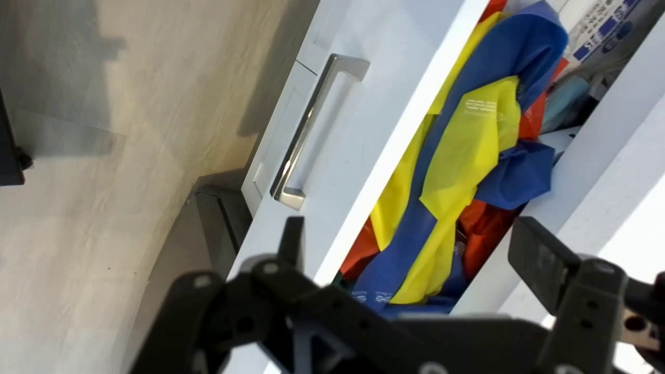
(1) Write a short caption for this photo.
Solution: Gripper above an open white drawer
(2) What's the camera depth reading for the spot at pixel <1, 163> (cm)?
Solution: approx. 83.2 cm
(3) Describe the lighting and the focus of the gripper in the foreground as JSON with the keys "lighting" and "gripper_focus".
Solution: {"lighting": "bright, with visible shadows", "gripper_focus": "blurry"}
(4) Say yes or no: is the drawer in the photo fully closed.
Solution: No
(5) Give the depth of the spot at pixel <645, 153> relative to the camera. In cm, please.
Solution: approx. 31.5 cm
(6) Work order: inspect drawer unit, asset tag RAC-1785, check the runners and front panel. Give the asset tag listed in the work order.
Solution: RAC-1785
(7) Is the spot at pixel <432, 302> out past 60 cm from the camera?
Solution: no
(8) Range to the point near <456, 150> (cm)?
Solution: approx. 27.6 cm
